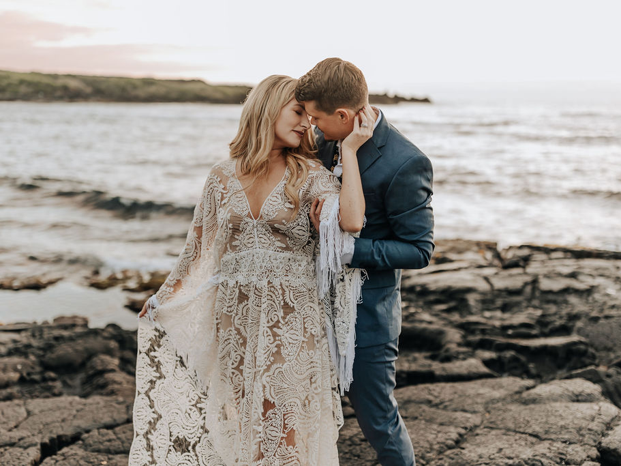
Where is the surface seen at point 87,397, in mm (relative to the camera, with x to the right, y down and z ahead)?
(-1754, 1292, 4720)

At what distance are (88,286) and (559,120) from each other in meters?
38.4

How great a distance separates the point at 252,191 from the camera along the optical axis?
8.54ft

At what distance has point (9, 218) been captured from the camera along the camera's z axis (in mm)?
13246

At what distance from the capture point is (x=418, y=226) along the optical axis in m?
2.52

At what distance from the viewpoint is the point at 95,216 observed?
1410 centimetres

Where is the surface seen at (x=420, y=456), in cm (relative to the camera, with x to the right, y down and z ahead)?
(66, 134, 361)

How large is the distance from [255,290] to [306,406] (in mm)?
557

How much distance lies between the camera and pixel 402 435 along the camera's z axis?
2724mm

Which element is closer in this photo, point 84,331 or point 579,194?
point 84,331

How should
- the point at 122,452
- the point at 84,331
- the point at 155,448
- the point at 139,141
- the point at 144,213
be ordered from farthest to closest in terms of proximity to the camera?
1. the point at 139,141
2. the point at 144,213
3. the point at 84,331
4. the point at 122,452
5. the point at 155,448

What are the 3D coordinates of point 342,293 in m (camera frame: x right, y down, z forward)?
(0.14, 0.26, 2.63)

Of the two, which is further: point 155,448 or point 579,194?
point 579,194

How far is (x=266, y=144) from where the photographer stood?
2.52 metres

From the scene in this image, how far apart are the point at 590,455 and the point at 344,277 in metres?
1.99

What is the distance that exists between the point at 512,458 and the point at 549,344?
199cm

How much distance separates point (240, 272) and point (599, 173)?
1893cm

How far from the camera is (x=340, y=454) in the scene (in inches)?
148

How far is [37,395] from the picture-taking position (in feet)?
15.8

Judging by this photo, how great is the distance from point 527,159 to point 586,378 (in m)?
20.1

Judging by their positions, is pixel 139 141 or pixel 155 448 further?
pixel 139 141

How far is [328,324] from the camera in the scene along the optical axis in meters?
2.64

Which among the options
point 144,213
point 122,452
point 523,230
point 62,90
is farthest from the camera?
point 62,90
